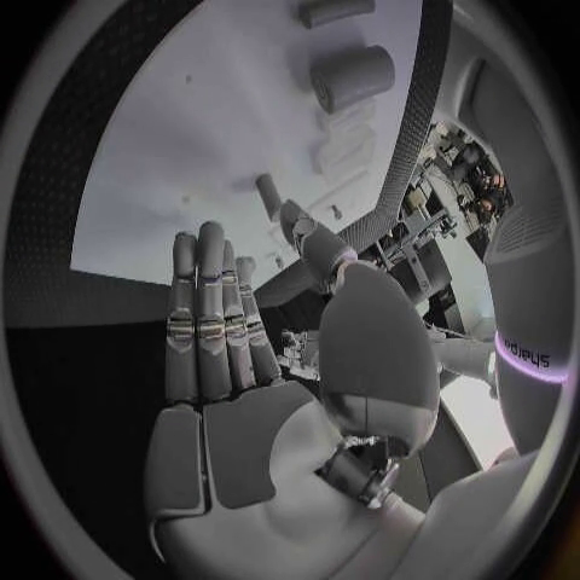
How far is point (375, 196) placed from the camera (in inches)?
11.56

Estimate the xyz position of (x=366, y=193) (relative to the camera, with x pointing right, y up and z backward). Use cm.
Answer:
(15.4, 14.6, -26.8)

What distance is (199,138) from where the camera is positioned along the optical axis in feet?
0.299

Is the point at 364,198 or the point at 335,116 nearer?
the point at 335,116

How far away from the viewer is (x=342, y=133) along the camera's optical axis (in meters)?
0.138

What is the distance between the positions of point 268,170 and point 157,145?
105mm

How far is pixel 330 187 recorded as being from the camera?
0.704ft

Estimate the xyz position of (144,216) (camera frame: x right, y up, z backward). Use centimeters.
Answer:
(-13.2, 5.5, -11.3)

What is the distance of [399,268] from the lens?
3.549 ft

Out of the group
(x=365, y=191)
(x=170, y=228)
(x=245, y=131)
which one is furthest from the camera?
(x=365, y=191)

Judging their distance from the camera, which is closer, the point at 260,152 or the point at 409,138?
the point at 260,152

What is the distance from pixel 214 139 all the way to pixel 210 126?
10mm

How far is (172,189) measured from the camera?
0.111m

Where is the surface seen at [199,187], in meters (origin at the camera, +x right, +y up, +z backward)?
(-0.078, 0.075, -0.126)

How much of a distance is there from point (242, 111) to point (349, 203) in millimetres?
239

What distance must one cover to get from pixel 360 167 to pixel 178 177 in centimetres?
22.8

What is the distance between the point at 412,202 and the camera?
992 mm

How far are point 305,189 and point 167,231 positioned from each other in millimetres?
170

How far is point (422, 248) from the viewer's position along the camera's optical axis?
1023 mm

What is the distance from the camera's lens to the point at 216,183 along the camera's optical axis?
132 mm

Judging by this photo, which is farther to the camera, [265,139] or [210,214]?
[210,214]

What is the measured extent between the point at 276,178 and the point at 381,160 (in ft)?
0.568

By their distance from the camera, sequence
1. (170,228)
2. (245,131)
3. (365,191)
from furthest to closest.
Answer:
1. (365,191)
2. (170,228)
3. (245,131)
